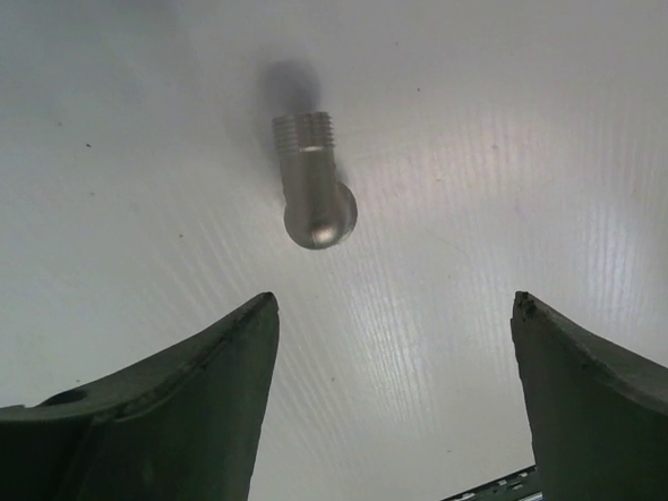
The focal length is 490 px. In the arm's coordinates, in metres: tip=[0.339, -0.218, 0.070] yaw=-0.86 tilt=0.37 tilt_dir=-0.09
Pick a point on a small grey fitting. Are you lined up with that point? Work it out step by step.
Small grey fitting: pixel (322, 205)
Where the gripper would land: (357, 211)
Offset right in the image ≈ -0.015 m
Offset up in the image ≈ 0.017 m
Image right, in the arm's axes = (cos(yaw), sin(yaw)) = (cos(-0.86), sin(-0.86)) = (0.652, -0.758)
Image up, in the arm's axes = (-sin(yaw), cos(yaw)) = (0.758, 0.652)
Move = offset right × image right + offset up × image up = -0.015 × (0.652, -0.758) + 0.017 × (0.758, 0.652) = (0.003, 0.022) m
Goal = tip + move = (0.339, -0.218) + (0.003, 0.022) = (0.342, -0.196) m
Length of the move = √(0.003² + 0.022²) = 0.022 m
Lined up (within 0.02 m)? 0.022 ≥ 0.02, so no
